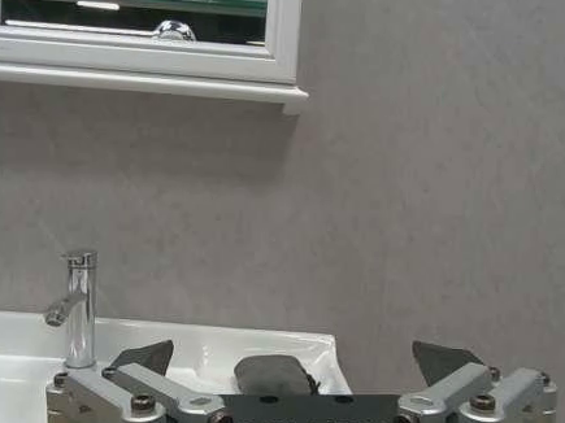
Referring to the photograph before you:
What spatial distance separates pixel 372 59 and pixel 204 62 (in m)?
0.29

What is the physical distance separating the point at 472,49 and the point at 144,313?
712 mm

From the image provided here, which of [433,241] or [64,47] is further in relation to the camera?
[433,241]

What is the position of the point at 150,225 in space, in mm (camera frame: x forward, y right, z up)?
(848, -223, -23)

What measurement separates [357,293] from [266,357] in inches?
8.19

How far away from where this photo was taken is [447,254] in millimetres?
879

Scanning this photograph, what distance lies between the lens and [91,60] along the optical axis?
730 millimetres

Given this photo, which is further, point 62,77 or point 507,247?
point 507,247

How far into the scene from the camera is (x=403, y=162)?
2.862 feet

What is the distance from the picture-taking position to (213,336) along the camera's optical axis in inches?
32.79

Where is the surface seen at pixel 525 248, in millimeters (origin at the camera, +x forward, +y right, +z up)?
(884, 420, -65)

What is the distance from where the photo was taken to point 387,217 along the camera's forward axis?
0.87m

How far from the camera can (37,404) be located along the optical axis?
0.71 metres

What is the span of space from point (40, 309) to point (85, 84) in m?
0.39

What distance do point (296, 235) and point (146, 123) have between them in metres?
0.31

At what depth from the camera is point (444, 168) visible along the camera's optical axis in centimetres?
87.6

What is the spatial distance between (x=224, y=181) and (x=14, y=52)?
0.36 metres

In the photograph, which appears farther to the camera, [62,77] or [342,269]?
[342,269]

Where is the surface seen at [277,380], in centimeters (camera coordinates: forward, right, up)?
(67.3, -0.7, -22.9)

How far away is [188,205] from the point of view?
2.793 ft

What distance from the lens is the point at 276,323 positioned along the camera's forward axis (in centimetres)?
86.4
